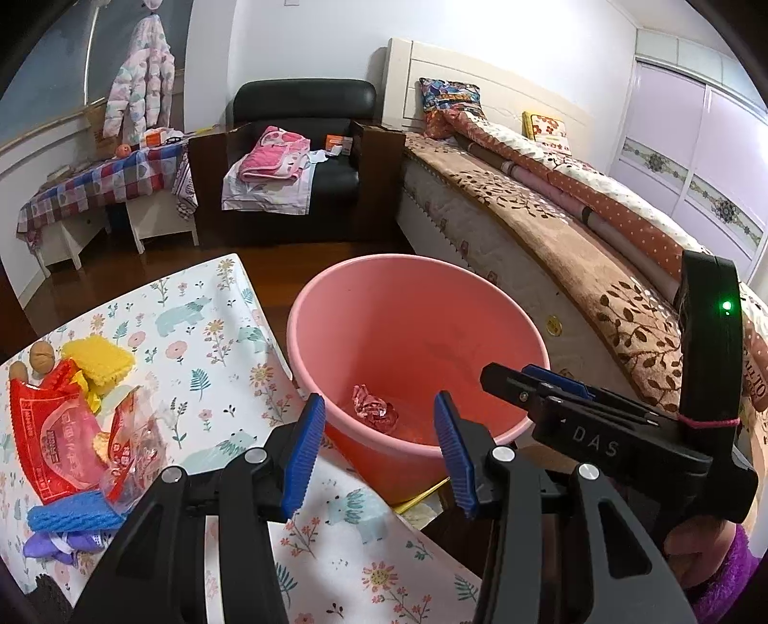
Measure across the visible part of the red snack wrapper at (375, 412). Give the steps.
Actual span ≈ 7.0 cm
Edges: (352, 395), (395, 426)
Span in pixels = sqrt((395 - 352)^2 + (426 - 395)^2) = 53 px
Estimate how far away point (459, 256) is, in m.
0.824
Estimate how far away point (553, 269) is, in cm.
47.1
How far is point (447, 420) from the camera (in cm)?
9.9
